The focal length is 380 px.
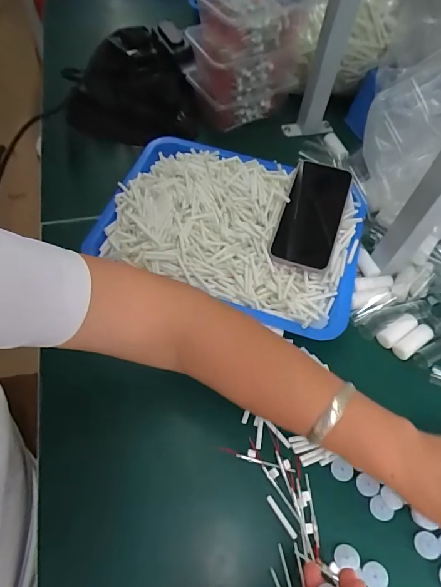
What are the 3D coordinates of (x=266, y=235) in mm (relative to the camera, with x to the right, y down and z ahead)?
(58, -73, 477)

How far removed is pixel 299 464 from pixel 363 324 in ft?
0.580

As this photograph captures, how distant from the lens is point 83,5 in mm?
918

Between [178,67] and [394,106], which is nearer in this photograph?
[394,106]

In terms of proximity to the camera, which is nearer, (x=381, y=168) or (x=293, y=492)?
(x=293, y=492)

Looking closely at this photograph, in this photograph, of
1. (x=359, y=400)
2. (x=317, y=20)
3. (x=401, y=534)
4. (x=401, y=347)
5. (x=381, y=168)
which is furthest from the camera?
(x=317, y=20)

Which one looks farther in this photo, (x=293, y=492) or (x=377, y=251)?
(x=377, y=251)

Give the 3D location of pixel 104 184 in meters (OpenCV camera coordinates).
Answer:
(-0.183, -0.171, 0.594)

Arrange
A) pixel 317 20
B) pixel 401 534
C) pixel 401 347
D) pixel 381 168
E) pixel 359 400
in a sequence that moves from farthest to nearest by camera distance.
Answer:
pixel 317 20, pixel 381 168, pixel 401 347, pixel 401 534, pixel 359 400

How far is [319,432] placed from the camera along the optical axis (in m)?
0.309

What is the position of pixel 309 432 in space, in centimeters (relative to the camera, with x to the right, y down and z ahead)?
(7.4, 11.5, 31.2)

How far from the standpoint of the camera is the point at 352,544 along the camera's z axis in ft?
1.114

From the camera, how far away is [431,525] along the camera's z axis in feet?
1.147

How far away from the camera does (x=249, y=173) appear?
505 mm

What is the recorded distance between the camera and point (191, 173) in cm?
49.9

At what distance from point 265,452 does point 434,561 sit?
17.3cm

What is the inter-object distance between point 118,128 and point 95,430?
40.1 centimetres

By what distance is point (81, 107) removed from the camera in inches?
20.88

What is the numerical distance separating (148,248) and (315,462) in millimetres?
298

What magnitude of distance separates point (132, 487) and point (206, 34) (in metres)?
0.579

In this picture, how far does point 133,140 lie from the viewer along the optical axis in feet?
1.781

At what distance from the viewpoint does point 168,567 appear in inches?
13.36

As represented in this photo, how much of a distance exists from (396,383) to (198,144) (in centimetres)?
41.4
